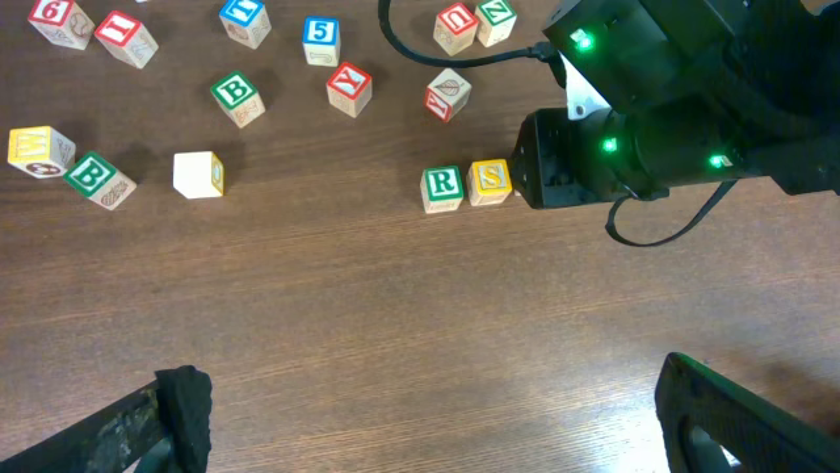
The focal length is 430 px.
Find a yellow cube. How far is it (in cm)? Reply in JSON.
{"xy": [488, 181], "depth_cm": 36.3}
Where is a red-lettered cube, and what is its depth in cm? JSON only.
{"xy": [124, 37], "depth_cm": 36.8}
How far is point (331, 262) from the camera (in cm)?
36.3
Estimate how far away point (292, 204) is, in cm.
37.4
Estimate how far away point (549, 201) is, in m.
0.281
